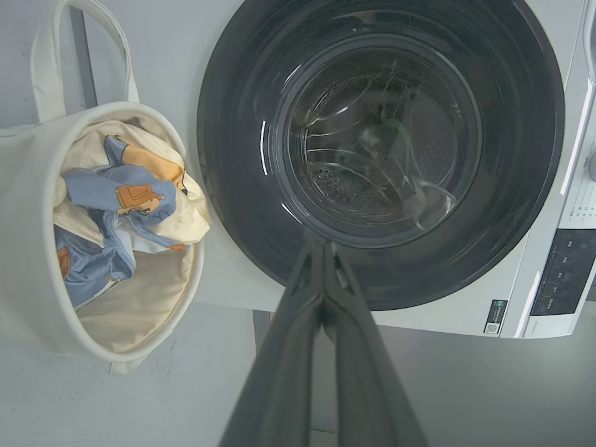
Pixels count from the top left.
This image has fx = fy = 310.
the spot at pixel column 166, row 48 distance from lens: 0.451 m
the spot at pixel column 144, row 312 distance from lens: 0.452 m
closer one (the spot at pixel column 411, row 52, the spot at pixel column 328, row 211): the spot at pixel column 411, row 52
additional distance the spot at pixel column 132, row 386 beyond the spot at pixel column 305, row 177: 0.249 m
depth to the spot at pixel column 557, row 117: 0.344 m
